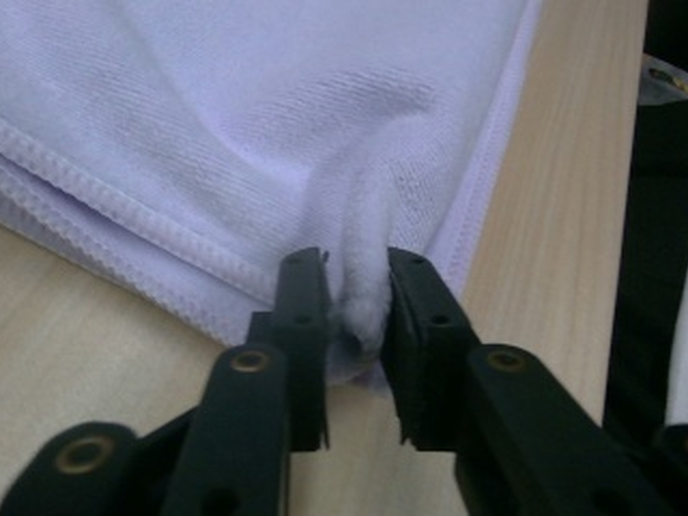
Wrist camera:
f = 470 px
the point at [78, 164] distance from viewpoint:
4.0 in
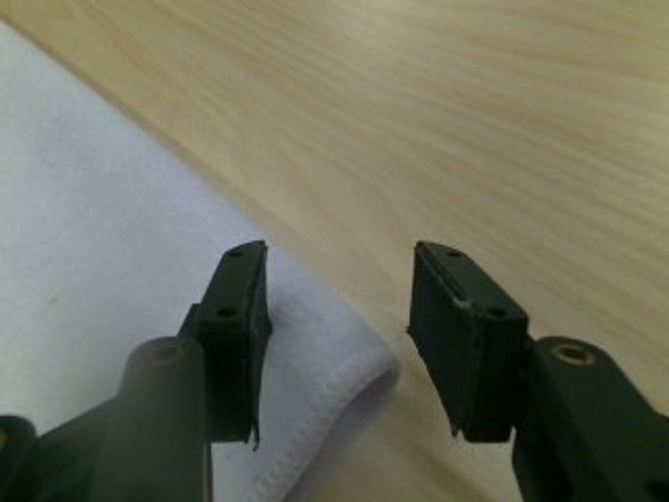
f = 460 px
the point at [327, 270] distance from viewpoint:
5.7 in
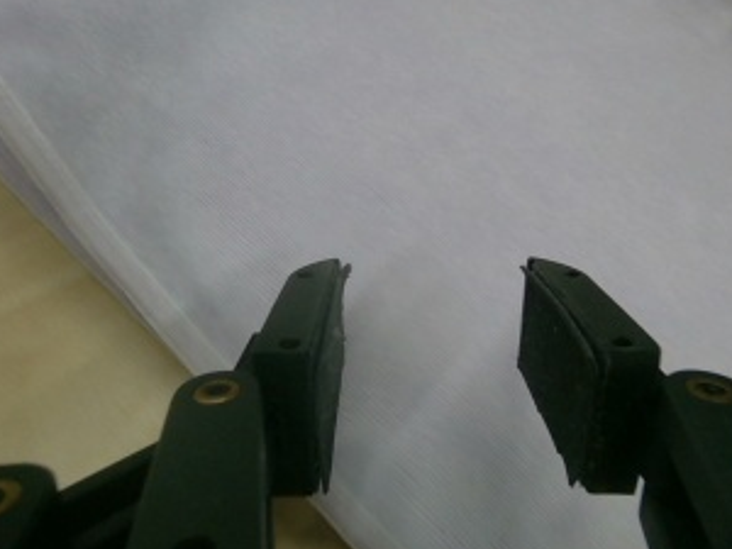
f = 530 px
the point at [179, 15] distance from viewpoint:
7.0 in
